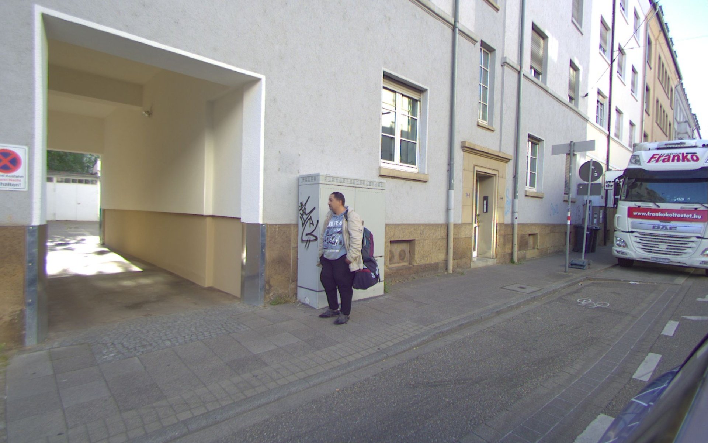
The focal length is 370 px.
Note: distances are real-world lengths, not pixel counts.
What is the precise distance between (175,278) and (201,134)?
257 centimetres

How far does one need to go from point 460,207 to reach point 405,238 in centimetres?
201

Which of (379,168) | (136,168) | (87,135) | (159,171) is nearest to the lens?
(379,168)

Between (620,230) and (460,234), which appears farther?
(620,230)

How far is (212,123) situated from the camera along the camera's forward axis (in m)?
6.25

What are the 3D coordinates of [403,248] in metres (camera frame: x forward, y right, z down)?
(7.52, 1.12, 0.61)

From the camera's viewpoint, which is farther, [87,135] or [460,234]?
[87,135]

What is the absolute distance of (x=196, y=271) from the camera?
6626mm

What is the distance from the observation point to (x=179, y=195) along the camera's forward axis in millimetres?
7110

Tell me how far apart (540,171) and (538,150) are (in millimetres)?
697

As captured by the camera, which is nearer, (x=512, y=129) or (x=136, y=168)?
(x=136, y=168)

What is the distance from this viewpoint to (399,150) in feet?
26.7

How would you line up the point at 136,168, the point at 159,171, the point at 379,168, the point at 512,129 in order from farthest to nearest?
the point at 512,129, the point at 136,168, the point at 159,171, the point at 379,168

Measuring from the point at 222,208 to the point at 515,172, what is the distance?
8471mm

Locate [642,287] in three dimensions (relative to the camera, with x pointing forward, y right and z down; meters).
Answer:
(7.81, 6.26, 1.44)

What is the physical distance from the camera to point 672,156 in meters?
10.1

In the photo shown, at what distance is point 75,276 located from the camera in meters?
6.70

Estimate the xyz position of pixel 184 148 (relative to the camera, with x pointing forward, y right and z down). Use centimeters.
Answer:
(686, -308, -123)

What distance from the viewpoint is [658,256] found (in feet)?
33.2

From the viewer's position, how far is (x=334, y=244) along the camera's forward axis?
4509 mm

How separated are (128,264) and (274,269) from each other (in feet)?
16.1

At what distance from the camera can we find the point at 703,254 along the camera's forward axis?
9.52 m

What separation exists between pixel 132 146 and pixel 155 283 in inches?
199
